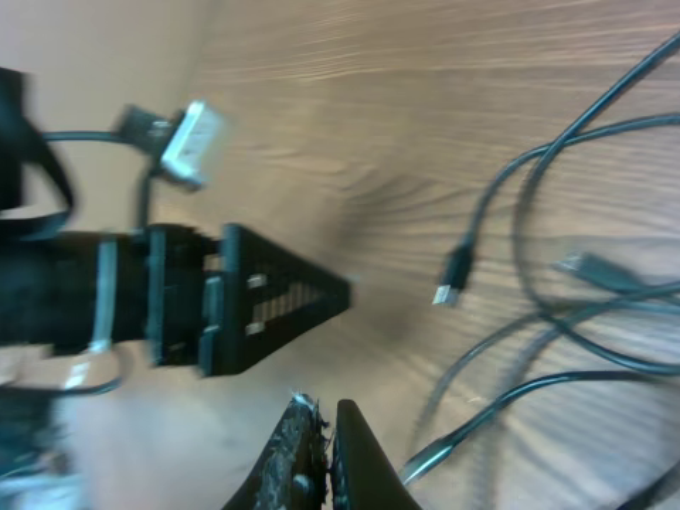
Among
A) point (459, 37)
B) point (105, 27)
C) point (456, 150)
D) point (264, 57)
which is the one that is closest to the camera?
point (456, 150)

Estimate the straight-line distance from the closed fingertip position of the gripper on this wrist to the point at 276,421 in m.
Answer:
0.323

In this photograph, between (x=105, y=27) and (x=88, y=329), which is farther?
(x=105, y=27)

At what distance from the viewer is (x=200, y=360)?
0.682ft

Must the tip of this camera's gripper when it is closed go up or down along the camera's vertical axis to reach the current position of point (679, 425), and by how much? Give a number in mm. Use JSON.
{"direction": "down", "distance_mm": 43}

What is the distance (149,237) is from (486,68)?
0.264 metres

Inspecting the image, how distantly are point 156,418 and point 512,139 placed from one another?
0.490m

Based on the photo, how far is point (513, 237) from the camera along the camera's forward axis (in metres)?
0.288

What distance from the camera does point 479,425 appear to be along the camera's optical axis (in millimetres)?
272

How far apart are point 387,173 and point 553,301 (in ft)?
0.561

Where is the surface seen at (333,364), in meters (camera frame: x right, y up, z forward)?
(-0.005, -0.087, 0.365)

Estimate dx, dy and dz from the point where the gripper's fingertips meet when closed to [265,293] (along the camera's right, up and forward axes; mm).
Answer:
(-33, 16, 118)

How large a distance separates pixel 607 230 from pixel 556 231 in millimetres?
27

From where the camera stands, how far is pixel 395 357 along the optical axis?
12.82 inches

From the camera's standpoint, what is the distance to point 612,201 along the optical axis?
25.2cm

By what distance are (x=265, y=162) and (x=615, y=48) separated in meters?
0.350

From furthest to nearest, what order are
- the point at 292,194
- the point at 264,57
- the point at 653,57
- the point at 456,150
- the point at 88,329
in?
1. the point at 264,57
2. the point at 292,194
3. the point at 456,150
4. the point at 653,57
5. the point at 88,329

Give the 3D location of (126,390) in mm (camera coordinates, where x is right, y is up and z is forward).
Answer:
(-292, -186, 624)

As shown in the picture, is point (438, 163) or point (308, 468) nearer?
point (308, 468)

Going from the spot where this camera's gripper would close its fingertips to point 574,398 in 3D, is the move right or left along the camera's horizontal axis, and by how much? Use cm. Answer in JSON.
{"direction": "right", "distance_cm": 12.4}

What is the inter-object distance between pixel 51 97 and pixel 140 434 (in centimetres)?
49.2

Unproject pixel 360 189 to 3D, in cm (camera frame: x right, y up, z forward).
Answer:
(1.8, 5.7, 39.7)

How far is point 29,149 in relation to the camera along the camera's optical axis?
0.191 metres

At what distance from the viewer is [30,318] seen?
197 millimetres

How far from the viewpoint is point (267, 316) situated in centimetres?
21.3

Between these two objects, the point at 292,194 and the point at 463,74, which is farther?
the point at 292,194

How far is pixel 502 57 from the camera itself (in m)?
0.329
